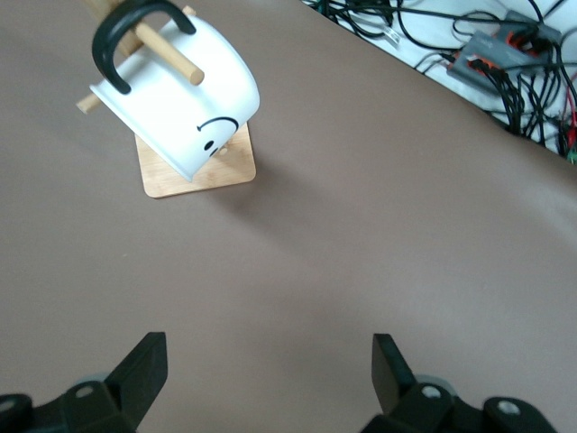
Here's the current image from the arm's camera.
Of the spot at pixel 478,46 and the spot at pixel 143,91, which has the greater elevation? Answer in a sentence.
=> It's the spot at pixel 143,91.
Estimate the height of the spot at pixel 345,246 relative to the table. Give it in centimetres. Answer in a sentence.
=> It's 0 cm up.
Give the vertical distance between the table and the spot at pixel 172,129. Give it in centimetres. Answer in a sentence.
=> It's 28 cm up.
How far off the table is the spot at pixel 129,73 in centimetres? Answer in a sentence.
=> It's 28 cm up.
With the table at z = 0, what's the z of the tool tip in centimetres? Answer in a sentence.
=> The drop is 35 cm.
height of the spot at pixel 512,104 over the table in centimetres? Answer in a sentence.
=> Its height is 6 cm.
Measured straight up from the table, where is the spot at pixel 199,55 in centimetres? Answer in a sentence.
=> Its height is 29 cm.
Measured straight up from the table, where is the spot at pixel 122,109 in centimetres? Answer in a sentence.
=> Its height is 29 cm.
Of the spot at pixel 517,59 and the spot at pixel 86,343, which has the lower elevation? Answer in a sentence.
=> The spot at pixel 86,343 is lower.
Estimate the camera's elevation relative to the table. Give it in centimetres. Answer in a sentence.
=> It's 52 cm up.
